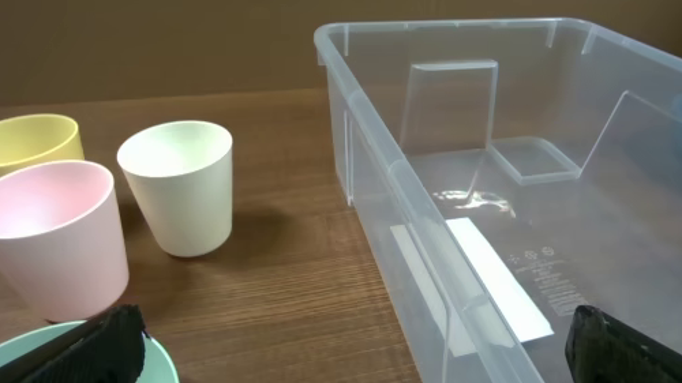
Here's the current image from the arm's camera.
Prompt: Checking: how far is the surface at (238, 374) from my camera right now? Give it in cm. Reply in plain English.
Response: It's about 26.1 centimetres away.

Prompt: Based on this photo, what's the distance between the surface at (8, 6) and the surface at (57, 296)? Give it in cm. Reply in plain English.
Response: My estimate is 39.2 centimetres.

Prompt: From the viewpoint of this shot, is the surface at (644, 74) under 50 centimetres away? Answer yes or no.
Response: yes

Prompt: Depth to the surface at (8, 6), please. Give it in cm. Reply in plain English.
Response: Close to 48.3 centimetres.

